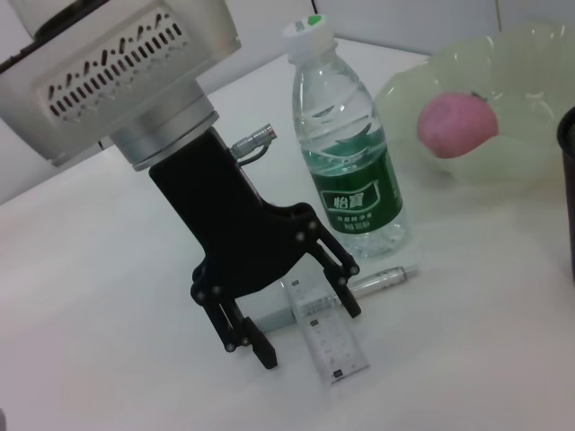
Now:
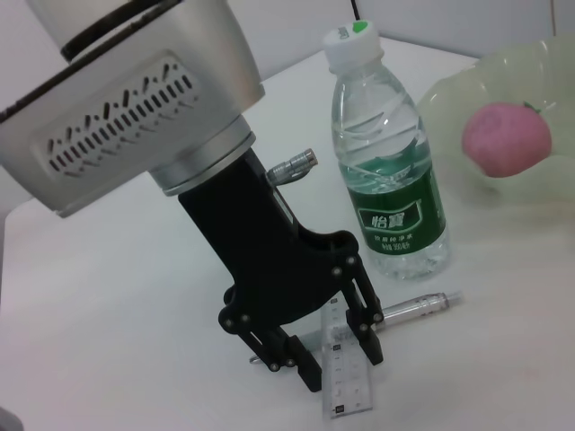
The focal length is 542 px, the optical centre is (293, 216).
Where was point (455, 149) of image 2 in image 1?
[411, 137]
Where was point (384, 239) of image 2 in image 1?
[346, 219]
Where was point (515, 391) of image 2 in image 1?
[468, 348]
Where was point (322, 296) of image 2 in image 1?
[287, 262]
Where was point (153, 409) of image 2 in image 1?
[131, 391]
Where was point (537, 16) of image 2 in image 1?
[483, 13]
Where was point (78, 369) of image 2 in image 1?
[56, 361]
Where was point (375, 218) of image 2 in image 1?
[336, 199]
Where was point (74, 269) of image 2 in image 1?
[46, 269]
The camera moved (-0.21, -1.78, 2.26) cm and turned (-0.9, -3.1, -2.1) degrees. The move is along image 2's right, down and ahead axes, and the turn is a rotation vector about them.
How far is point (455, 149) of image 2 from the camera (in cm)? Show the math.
Same point in image 1: (411, 137)
Lens distortion: small
Without the rotation = (411, 137) rotated by (0.9, 3.1, 2.1) degrees = (445, 132)
Shift in y = 132 - 149 = -17 px
Pixels from centre = 132 - 216 = -84 px
Depth = (focal length · move down - pixels from centre · move ahead) / shift = (542 · (-1.78) - (-84) · 2.26) / (-17) = (-964.76 - (-189.84)) / (-17) = -774.92 / (-17) = 45.6 cm
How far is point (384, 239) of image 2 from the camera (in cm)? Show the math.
Same point in image 1: (346, 219)
Lens distortion: small
Without the rotation = (346, 219) rotated by (0.9, 3.1, 2.1) degrees = (376, 213)
Shift in y = 213 - 239 = -26 px
Pixels from centre = 213 - 216 = -3 px
Depth = (focal length · move down - pixels from centre · move ahead) / shift = (542 · (-1.78) - (-3) · 2.26) / (-26) = (-964.76 - (-6.78)) / (-26) = -957.98 / (-26) = 36.8 cm
